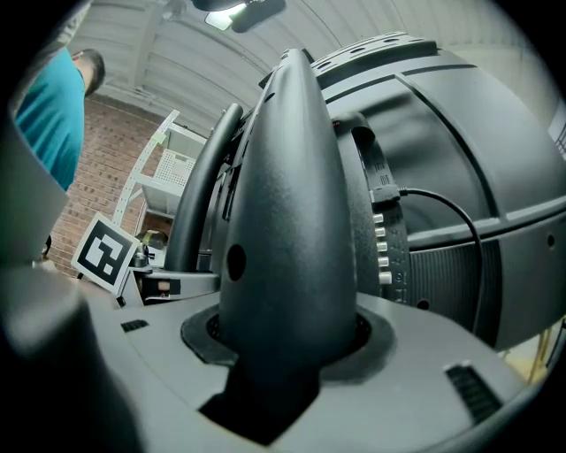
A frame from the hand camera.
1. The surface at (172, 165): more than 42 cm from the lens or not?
Yes
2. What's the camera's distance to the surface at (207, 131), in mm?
1600 mm
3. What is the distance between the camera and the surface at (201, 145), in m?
0.820 m
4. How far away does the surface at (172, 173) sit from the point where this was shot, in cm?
65.9 cm
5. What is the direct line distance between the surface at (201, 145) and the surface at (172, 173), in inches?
12.9 in
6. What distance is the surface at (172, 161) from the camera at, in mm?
648 mm
